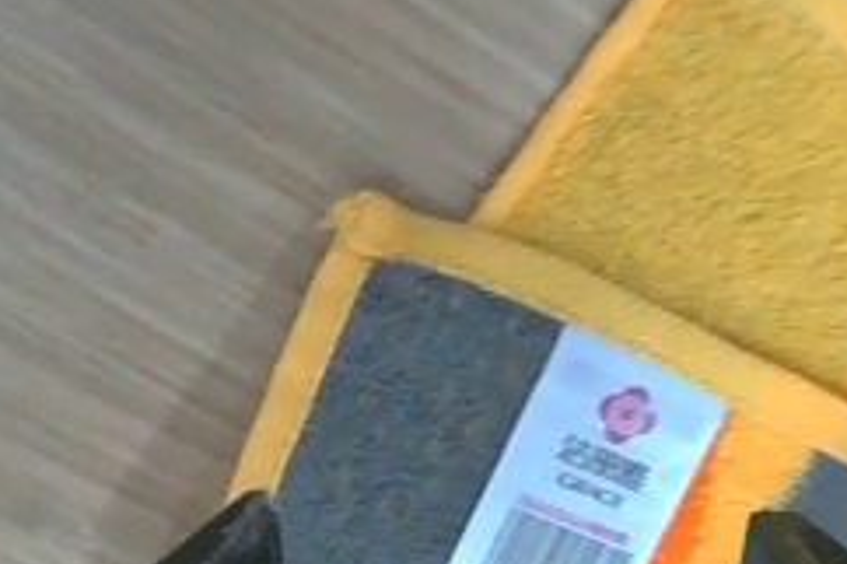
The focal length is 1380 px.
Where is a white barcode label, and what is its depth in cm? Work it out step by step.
Location: (607, 443)
Endpoints: (498, 465), (655, 543)
Span in pixels = √((655 - 498)² + (543 - 465)²) = 175 px
Real span ≈ 2.9 cm
Distance from the camera = focal length × real span / span in pixels = 1380 × 2.9 / 175 = 22.9 cm
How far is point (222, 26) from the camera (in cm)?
19.2
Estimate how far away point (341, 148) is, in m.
0.200
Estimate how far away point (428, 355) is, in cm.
20.7
